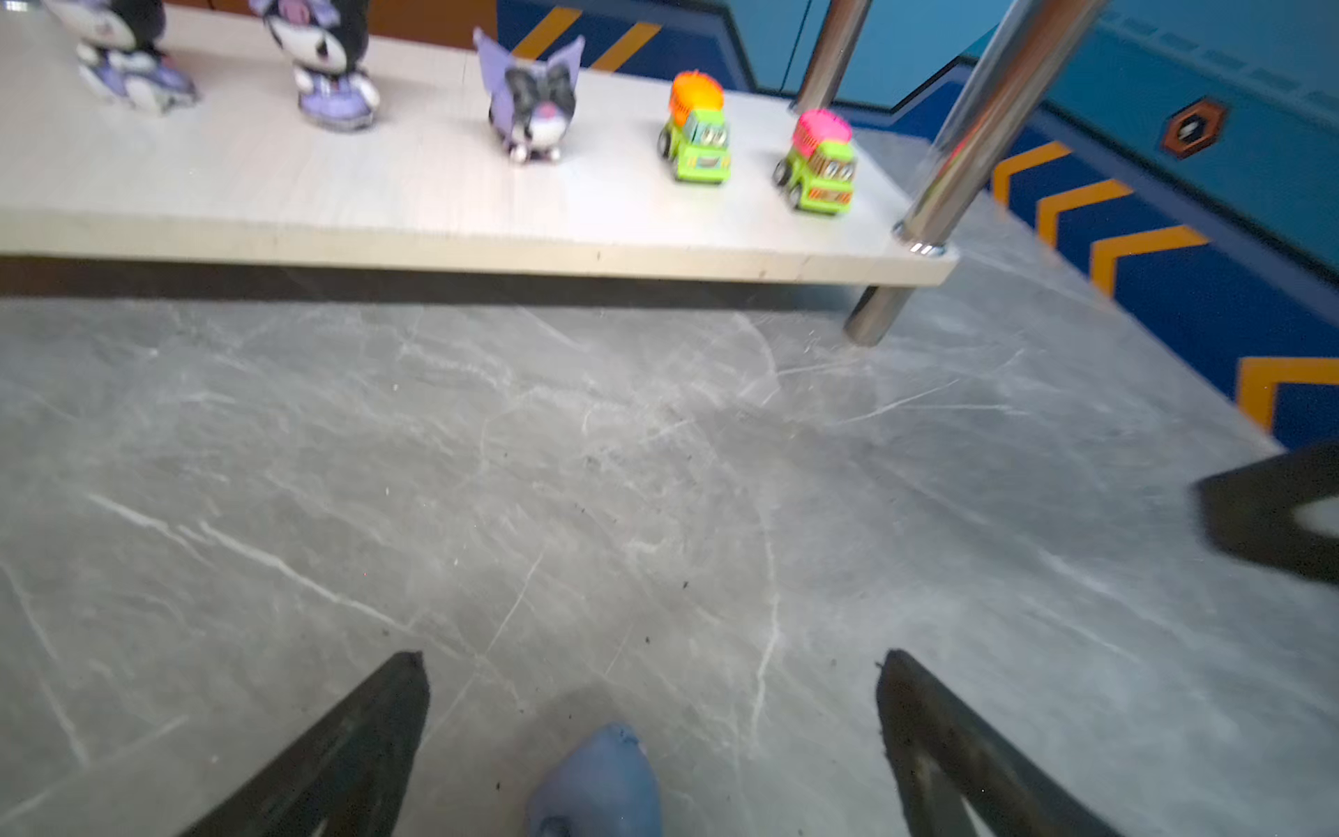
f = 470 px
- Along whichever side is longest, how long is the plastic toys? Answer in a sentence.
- The real-world length of the plastic toys comes to approximately 55 millimeters.
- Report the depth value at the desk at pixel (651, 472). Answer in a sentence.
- The desk appears at a camera distance of 217 millimeters.
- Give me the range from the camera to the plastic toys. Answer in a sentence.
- The distance between the camera and the plastic toys comes out to 237 millimeters.
